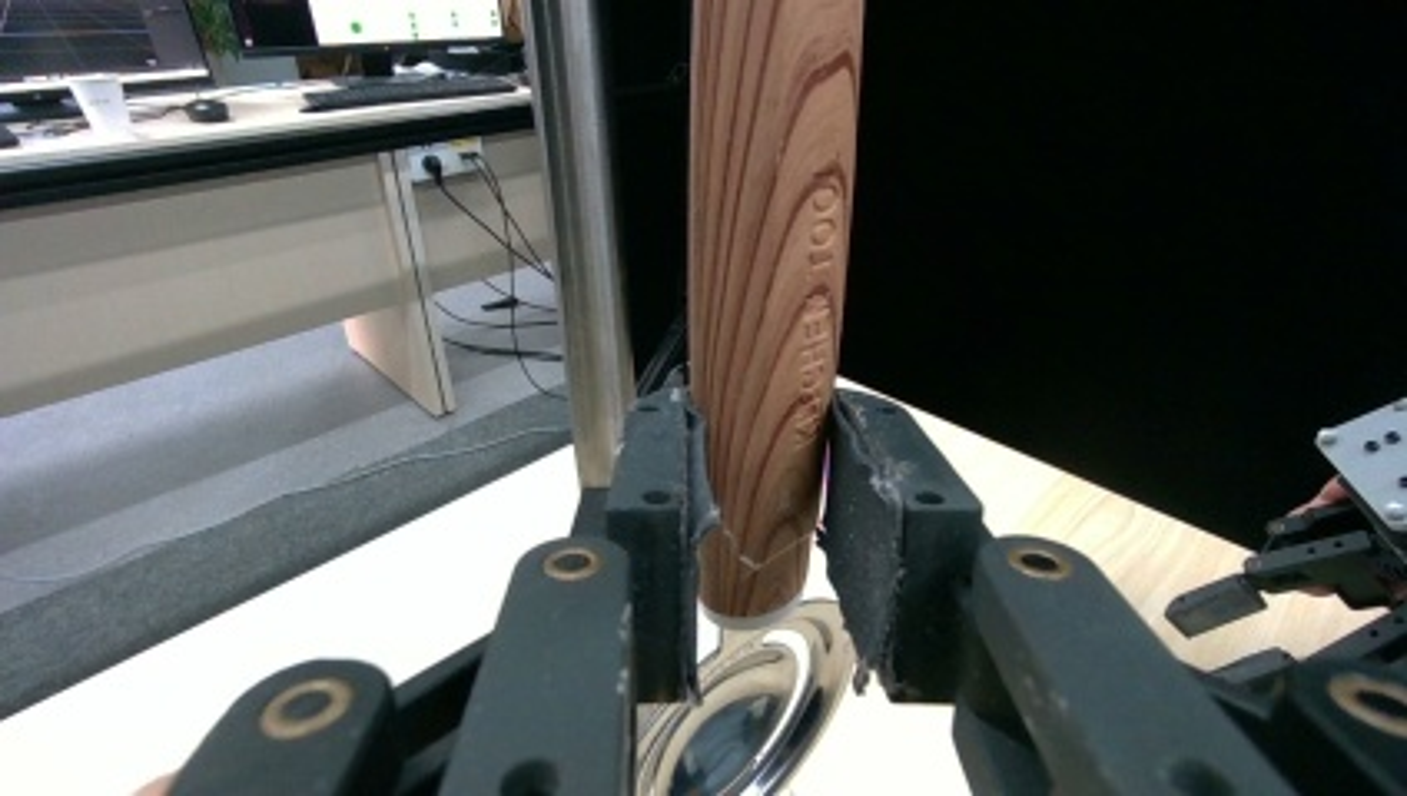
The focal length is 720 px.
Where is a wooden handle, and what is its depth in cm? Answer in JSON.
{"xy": [774, 44], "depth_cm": 8.0}
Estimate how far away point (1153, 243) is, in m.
0.755
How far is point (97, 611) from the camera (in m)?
1.264
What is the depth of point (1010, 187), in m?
0.855
